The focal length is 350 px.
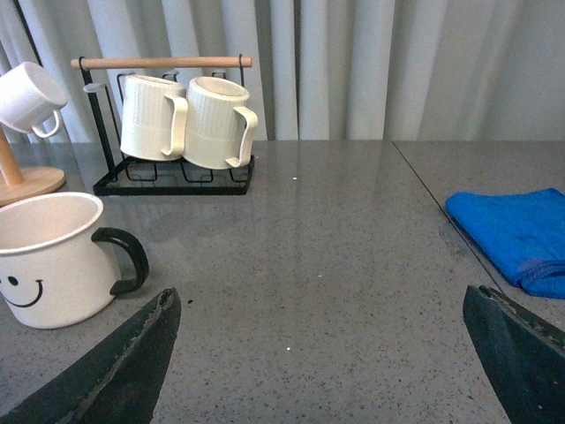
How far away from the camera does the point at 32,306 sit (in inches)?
10.73

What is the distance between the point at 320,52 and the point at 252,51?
126mm

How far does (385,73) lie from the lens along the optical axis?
66.4 centimetres

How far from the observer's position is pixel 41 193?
515 mm

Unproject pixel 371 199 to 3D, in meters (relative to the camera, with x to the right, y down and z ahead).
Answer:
(0.124, -0.024, 0.492)

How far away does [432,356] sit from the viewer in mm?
267

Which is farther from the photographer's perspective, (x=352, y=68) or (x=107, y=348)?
(x=352, y=68)

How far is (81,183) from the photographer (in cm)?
55.8

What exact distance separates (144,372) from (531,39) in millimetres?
838

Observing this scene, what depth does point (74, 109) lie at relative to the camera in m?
0.71

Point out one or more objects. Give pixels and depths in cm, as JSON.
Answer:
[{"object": "folded blue cloth", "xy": [516, 231], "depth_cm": 37.7}]

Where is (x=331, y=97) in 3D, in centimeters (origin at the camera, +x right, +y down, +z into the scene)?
(9.7, -23.6, 69.9)

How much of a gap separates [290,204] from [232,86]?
172 mm

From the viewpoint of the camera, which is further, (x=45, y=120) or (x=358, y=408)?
(x=45, y=120)

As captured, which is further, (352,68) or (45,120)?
(352,68)

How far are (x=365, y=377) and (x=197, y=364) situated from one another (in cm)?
12.5

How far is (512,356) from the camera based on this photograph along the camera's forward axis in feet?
0.28

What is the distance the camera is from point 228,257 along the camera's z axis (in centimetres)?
37.9
